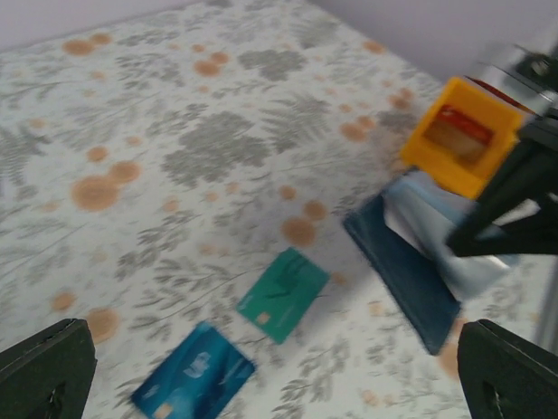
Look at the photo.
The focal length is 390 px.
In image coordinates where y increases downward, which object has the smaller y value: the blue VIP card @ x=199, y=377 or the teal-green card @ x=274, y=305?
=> the teal-green card
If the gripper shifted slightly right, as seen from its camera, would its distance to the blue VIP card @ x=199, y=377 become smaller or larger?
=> larger
